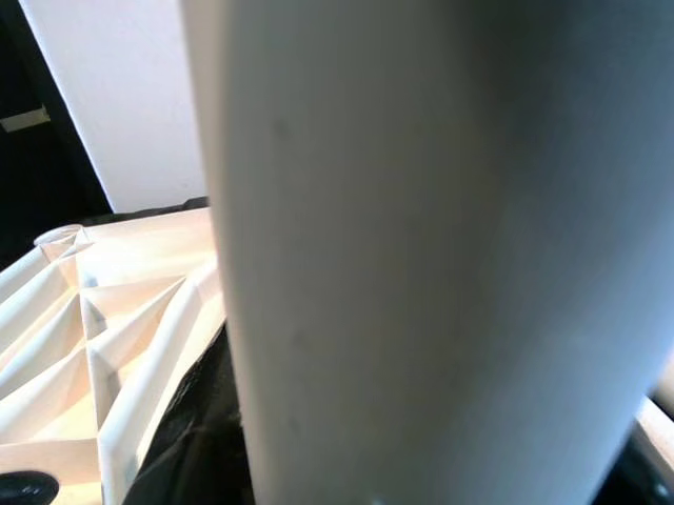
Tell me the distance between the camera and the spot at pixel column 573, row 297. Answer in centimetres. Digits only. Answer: 5.3
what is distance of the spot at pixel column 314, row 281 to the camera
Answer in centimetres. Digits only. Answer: 5.5
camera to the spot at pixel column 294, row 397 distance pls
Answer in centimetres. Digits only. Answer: 6.1
